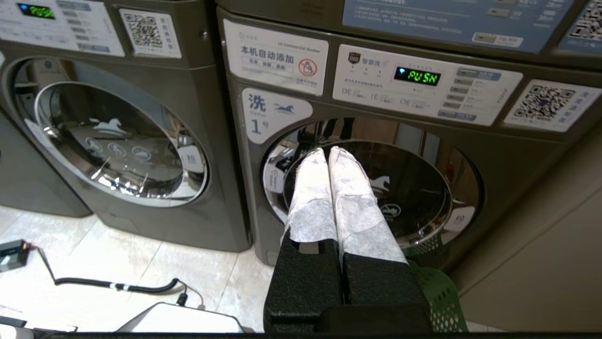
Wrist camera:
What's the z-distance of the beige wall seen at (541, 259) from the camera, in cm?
75.7cm.
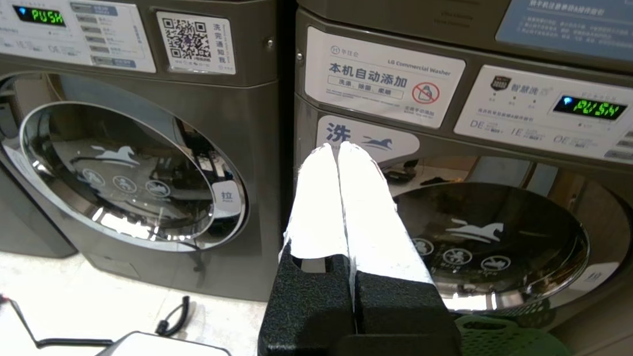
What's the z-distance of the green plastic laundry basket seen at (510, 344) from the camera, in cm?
97.6cm.
